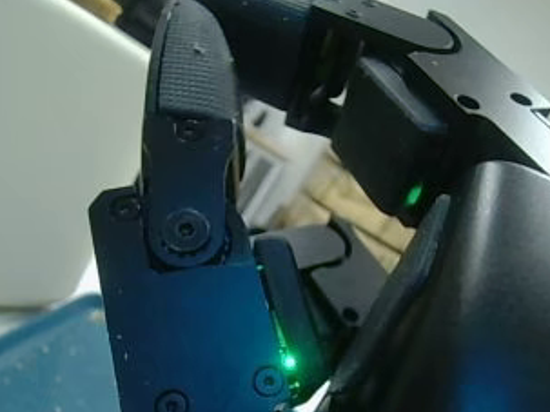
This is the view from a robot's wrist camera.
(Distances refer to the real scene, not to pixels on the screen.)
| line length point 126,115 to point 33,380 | 15.0 centimetres |
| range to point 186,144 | 8.4 centimetres |
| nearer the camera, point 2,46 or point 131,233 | point 131,233 |
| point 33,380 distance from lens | 26.7 centimetres |
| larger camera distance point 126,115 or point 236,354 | point 126,115 |
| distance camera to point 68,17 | 26.9 centimetres |
